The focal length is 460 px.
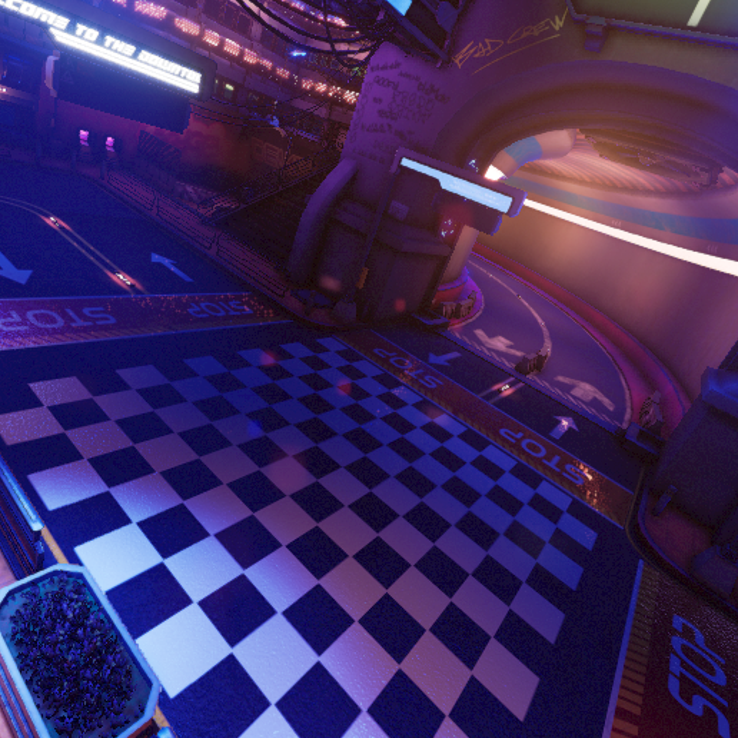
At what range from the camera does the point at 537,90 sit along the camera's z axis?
56.4 feet

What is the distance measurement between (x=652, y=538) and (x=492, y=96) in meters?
16.2

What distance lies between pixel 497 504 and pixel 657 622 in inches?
158

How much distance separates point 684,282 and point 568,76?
21.2 meters

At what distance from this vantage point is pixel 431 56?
16682 millimetres

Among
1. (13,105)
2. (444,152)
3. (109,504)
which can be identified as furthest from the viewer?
(13,105)

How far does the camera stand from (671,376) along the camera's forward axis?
26487mm

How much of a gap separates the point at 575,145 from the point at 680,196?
8.13m

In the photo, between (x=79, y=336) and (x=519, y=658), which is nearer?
(x=519, y=658)

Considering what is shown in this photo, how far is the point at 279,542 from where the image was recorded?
8684 mm

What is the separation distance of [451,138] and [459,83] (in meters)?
2.09

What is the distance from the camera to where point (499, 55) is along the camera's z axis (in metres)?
16.0

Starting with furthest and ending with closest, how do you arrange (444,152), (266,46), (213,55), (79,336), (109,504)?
(266,46) → (213,55) → (444,152) → (79,336) → (109,504)

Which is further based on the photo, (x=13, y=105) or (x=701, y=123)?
(x=13, y=105)

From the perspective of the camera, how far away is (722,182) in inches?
887

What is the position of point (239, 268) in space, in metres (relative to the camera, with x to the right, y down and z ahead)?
(-5.88, -4.66, 20.68)

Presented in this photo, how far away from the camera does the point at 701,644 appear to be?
1015 centimetres

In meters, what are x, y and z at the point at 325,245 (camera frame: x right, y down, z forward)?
(-2.08, -5.99, 21.63)

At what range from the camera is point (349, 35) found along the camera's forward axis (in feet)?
112

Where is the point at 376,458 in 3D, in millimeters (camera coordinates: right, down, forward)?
(212, 2267, 12009)

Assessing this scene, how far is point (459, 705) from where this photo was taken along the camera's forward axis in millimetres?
7228

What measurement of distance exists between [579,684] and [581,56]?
17.5 metres

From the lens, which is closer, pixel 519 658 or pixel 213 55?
pixel 519 658
